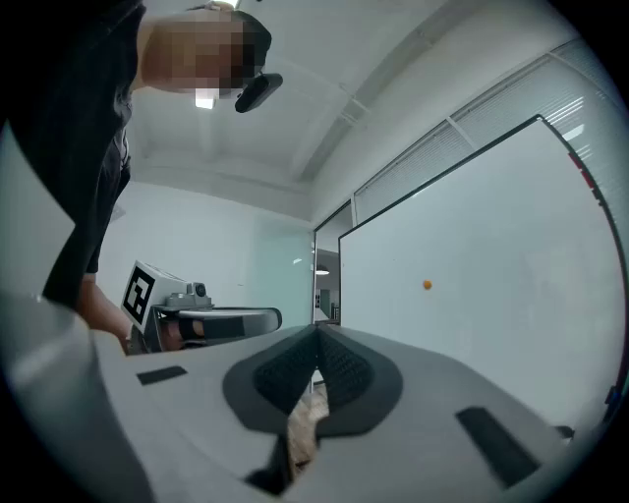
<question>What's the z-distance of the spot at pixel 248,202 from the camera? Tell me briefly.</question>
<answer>2.14 m or so.</answer>
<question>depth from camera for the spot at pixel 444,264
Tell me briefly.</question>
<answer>The spot at pixel 444,264 sits about 0.41 m away.</answer>
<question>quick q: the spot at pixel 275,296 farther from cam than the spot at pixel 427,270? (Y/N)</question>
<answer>Y</answer>
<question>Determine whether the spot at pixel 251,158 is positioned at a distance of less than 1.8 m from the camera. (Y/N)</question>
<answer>N</answer>
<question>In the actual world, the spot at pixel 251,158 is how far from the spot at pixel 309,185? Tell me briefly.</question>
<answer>Just about 1.17 m.</answer>
